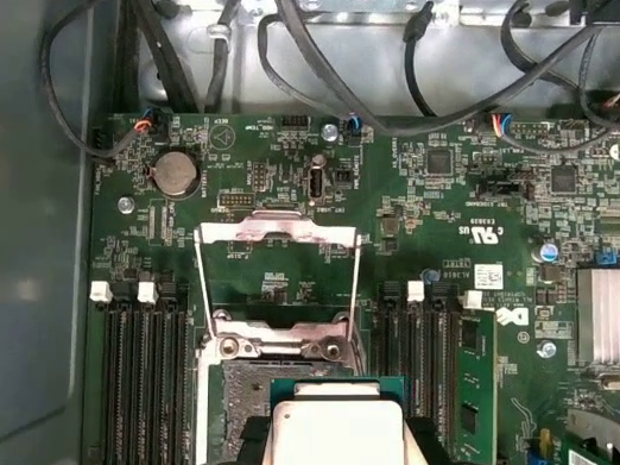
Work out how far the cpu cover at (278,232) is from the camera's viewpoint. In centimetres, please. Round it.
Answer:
22 cm
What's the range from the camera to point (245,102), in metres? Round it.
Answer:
0.24 m
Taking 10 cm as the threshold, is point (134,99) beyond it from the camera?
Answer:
yes
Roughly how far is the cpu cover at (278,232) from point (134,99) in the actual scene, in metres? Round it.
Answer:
0.10 m
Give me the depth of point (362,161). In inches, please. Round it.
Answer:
9 in
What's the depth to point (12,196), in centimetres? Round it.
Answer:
17 cm
